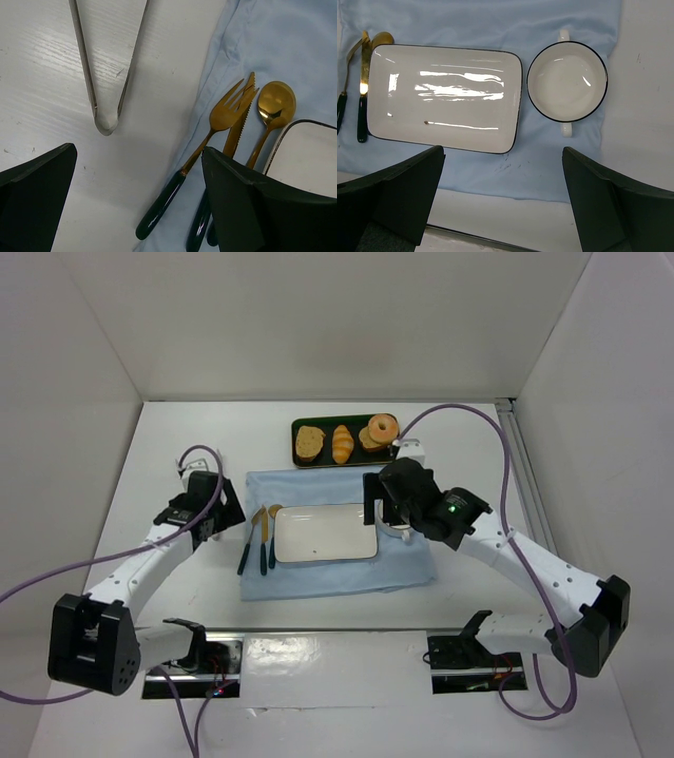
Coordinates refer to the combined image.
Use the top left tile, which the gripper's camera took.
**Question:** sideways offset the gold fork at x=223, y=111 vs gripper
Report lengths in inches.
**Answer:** 3 inches to the right

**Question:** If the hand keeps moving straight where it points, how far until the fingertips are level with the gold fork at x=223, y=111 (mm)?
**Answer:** about 68 millimetres

